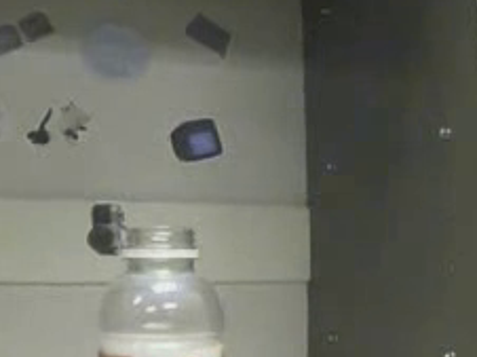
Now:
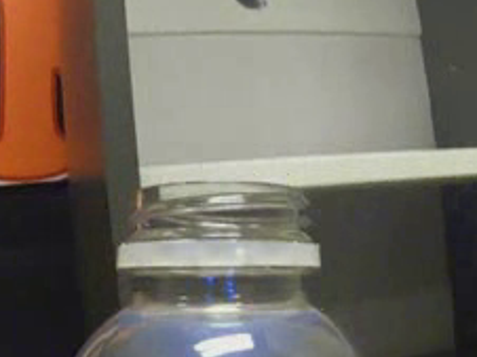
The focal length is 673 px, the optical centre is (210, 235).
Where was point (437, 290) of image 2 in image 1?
out of view
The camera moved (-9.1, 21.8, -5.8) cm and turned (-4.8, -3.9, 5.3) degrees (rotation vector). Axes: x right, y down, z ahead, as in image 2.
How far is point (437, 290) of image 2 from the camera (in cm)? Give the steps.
Same point in image 1: out of view, so can't triangulate
Depth ≈ 63.1 cm
